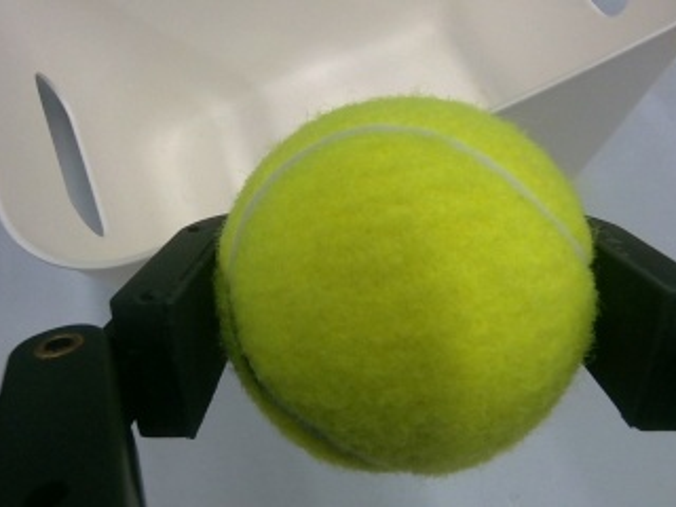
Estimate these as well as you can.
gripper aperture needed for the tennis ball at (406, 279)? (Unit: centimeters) The tennis ball at (406, 279): about 6.7 cm.
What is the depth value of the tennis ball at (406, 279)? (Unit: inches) 2.7 in, roughly.
